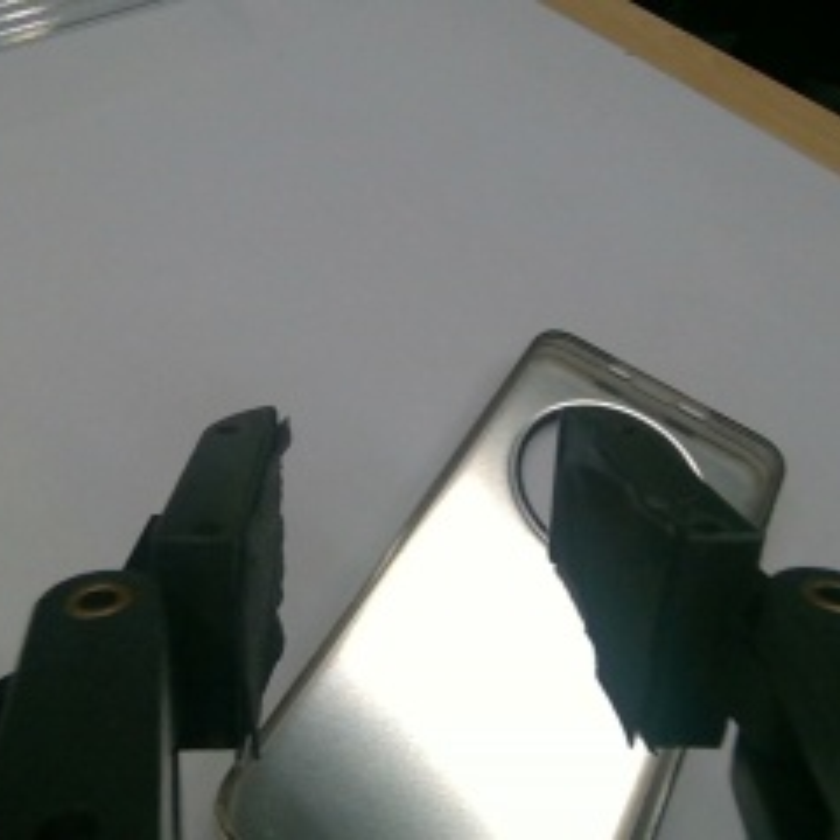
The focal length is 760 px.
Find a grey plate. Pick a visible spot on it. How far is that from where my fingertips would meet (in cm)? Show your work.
Where the fingertips would meet: pixel (412, 464), depth ≈ 11.2 cm
Grey plate: pixel (442, 733), depth ≈ 16.8 cm
Ahead = object depth - fingertip depth = 16.8 - 11.2 = 5.6 cm
Right of the fingertips ≈ 1.1 cm
Down from the fingertips ≈ 6.3 cm
Straight-line distance = √(ahead² + right² + down²) = √(5.6² + 1.1² + 6.3²) = 8.5 cm
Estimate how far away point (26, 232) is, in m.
0.243
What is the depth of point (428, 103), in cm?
31.9
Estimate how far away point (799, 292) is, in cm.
27.6
